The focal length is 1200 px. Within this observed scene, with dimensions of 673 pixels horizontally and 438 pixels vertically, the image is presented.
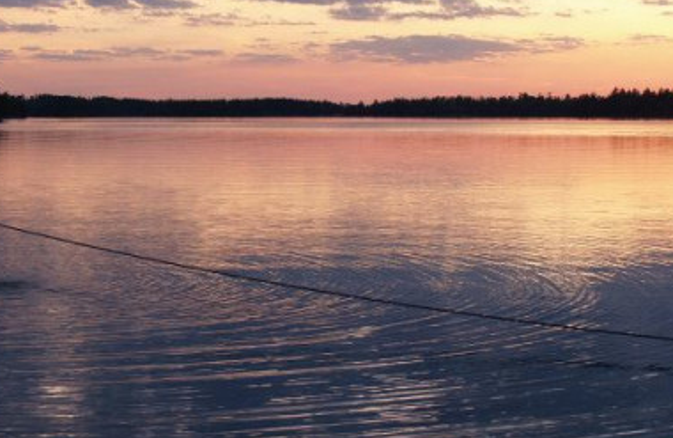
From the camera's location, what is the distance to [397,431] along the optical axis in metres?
8.21

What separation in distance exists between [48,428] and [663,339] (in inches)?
248

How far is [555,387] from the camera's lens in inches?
383

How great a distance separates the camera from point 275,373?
10043 millimetres

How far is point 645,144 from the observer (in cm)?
8091

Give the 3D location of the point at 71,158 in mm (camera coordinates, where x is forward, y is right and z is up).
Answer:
(54783, -12247, 2803)

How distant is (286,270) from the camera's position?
54.5 feet

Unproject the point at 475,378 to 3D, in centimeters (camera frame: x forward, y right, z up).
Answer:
(1001, 114, -132)

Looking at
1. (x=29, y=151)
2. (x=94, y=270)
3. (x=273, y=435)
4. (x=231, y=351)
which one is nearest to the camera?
(x=273, y=435)

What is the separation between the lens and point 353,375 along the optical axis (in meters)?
10.0

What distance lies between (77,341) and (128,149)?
192ft

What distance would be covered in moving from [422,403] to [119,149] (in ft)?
201

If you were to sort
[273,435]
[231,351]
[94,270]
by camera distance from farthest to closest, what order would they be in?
[94,270], [231,351], [273,435]

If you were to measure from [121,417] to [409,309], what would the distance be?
18.9 feet

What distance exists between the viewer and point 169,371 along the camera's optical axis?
1001cm

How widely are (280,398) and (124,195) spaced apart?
74.7 feet

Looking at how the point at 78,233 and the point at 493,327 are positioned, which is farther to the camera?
the point at 78,233

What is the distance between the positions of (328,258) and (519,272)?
9.77ft

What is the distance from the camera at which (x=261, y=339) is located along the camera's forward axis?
38.0 ft

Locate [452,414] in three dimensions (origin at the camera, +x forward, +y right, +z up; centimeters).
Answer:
(876, 83, -141)

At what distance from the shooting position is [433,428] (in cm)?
833

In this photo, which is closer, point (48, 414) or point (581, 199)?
point (48, 414)

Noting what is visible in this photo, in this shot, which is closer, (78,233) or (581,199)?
(78,233)
